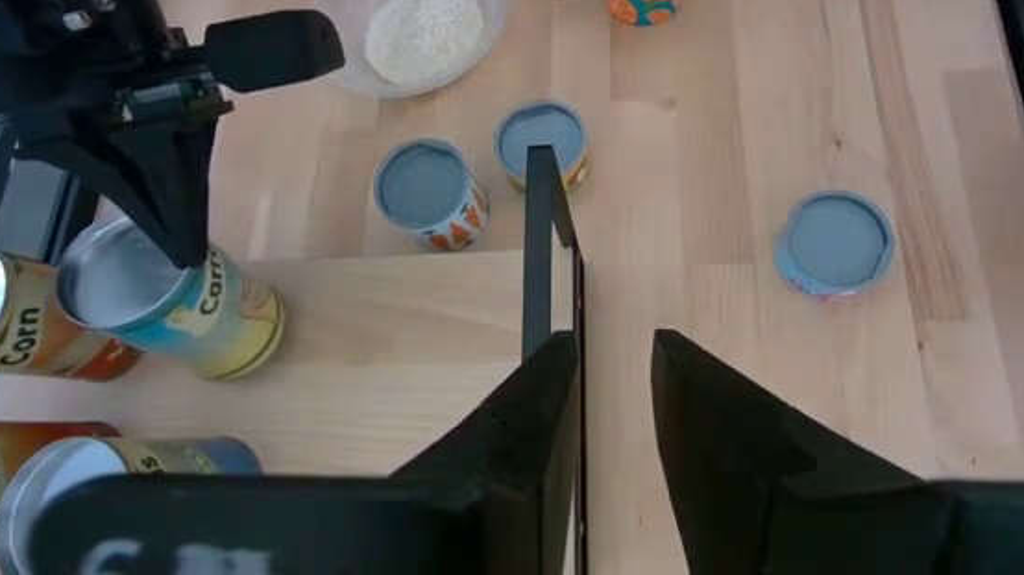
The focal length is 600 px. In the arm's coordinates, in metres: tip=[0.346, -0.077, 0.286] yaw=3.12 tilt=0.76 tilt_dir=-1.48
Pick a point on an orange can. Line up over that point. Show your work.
Orange can: pixel (19, 335)
Where the gripper would land: (626, 459)
Offset right in the image ≈ -0.316 m
Offset up in the image ≈ 0.056 m
Image right, in the arm's axes = (cos(yaw), sin(yaw)) = (cos(3.12), sin(3.12)) = (-1.000, 0.022)
Image up, in the arm's axes = (-sin(yaw), cos(yaw)) = (-0.022, -1.000)
Move = offset right × image right + offset up × image up = -0.316 × (-1.000, 0.022) + 0.056 × (-0.022, -1.000) = (0.315, -0.063) m
Goal = tip + move = (0.346, -0.077) + (0.315, -0.063) = (0.661, -0.140) m
Length of the move = √(0.315² + (-0.063)²) = 0.321 m
Lined up already (within 0.02 m)? 0.321 ≥ 0.02, so no
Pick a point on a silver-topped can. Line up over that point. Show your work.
Silver-topped can: pixel (195, 315)
Where the gripper would land: (626, 459)
Offset right in the image ≈ -0.219 m
Offset up in the image ≈ 0.064 m
Image right, in the arm's axes = (cos(yaw), sin(yaw)) = (cos(3.12), sin(3.12)) = (-1.000, 0.022)
Image up, in the arm's axes = (-sin(yaw), cos(yaw)) = (-0.022, -1.000)
Move = offset right × image right + offset up × image up = -0.219 × (-1.000, 0.022) + 0.064 × (-0.022, -1.000) = (0.218, -0.069) m
Goal = tip + move = (0.346, -0.077) + (0.218, -0.069) = (0.564, -0.146) m
Length of the move = √(0.218² + (-0.069)²) = 0.229 m
Lined up already (within 0.02 m)? 0.229 ≥ 0.02, so no
